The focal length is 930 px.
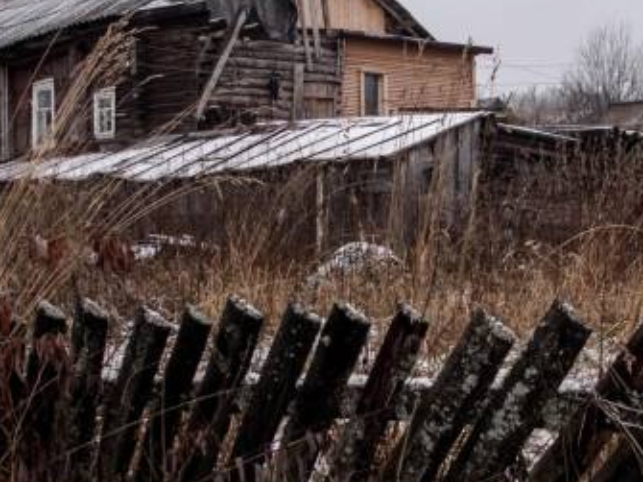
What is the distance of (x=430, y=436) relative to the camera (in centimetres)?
209

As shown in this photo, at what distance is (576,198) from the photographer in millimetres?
5378

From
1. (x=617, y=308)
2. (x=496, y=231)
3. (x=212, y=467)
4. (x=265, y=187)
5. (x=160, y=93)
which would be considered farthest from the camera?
(x=160, y=93)

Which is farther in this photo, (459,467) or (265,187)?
(265,187)

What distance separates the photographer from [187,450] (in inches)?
94.8

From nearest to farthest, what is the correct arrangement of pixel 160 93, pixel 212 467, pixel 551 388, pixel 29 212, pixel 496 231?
pixel 551 388 < pixel 212 467 < pixel 29 212 < pixel 496 231 < pixel 160 93

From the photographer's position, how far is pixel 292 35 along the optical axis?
18388 millimetres

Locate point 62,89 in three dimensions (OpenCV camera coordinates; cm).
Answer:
(-499, -297, 1860)

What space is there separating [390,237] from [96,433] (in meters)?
2.68

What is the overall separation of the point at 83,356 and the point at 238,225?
3.27 meters

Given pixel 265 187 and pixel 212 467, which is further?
pixel 265 187

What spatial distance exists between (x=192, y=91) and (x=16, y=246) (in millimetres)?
14701

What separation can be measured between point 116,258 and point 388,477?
2.73 feet

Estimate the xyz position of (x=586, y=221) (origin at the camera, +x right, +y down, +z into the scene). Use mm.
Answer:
(1372, -100, 4691)

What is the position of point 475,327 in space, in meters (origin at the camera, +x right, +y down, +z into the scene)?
(0.33, 0.18, 1.98)

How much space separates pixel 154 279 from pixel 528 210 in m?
2.20

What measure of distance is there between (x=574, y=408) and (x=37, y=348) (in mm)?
1201

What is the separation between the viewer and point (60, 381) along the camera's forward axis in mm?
2418

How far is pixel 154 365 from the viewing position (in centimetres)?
240

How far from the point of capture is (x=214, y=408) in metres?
2.43

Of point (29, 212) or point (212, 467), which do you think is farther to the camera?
point (29, 212)

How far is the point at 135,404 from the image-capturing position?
2.45m

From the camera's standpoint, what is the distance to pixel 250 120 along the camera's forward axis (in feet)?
54.8
